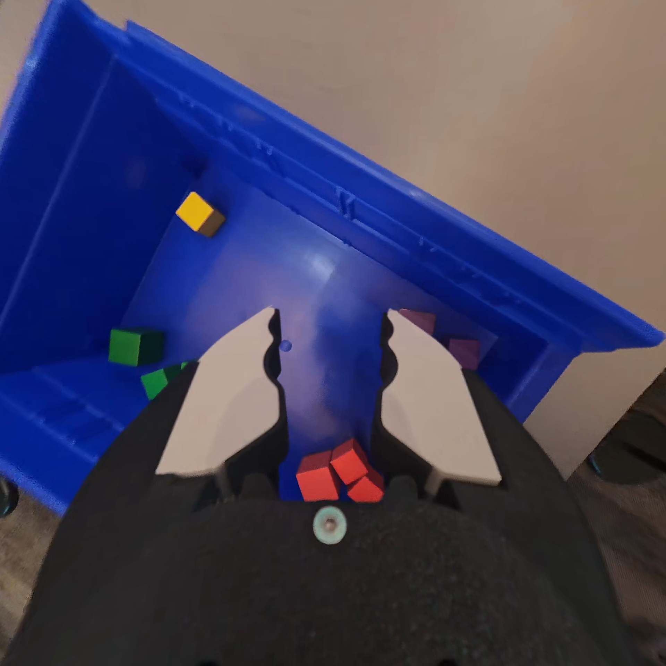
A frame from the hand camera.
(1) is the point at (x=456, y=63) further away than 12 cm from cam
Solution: Yes.
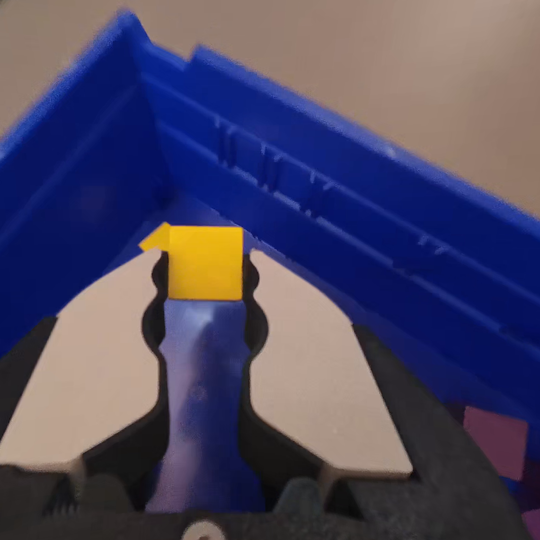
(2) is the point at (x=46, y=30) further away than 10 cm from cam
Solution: Yes.
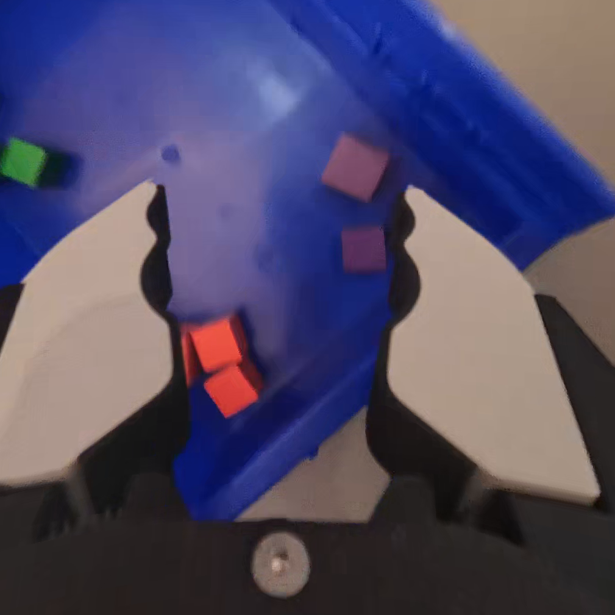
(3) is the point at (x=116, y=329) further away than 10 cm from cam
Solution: No.
